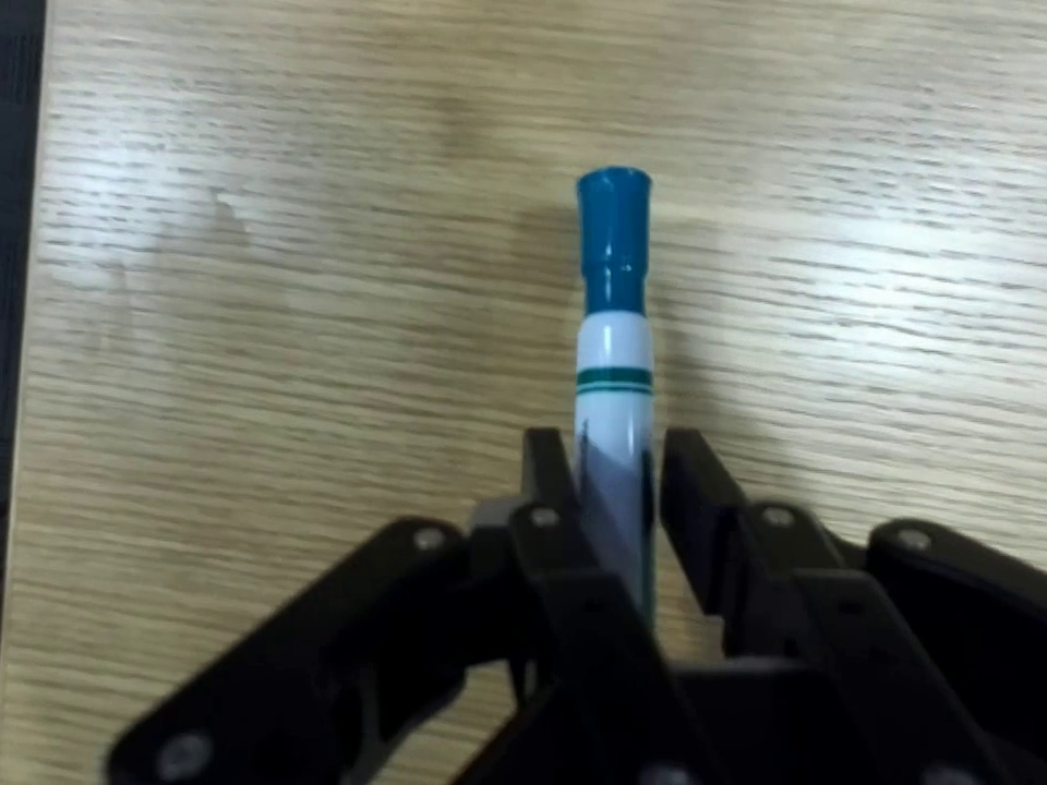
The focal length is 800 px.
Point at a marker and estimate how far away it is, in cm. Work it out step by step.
Pixel: (615, 189)
Opposite edges: (576, 393), (652, 392)
Span in pixels = sqrt((652 - 576)**2 + (393 - 392)**2) = 76 px
Actual span ~ 1.6 cm
Depth = focal length * actual span / span in pixels = 800 * 1.6 / 76 = 16.8 cm
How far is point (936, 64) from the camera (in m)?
0.213
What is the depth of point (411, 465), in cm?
23.7
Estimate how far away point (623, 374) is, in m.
0.173
